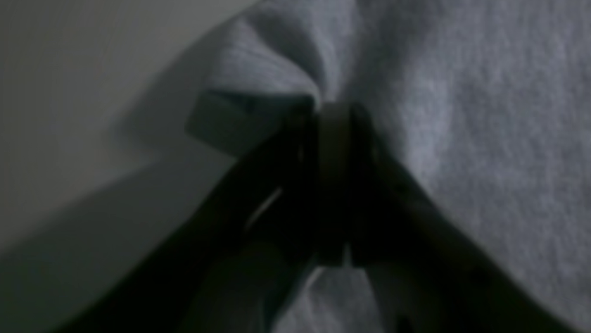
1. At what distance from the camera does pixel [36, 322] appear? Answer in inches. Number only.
5.0
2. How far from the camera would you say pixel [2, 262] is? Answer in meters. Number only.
0.121
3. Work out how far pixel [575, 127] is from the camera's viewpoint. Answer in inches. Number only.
5.4
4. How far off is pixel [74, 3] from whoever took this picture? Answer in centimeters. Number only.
11.1
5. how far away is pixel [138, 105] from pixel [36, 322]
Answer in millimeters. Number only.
74
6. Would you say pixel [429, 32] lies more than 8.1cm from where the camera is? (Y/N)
Y
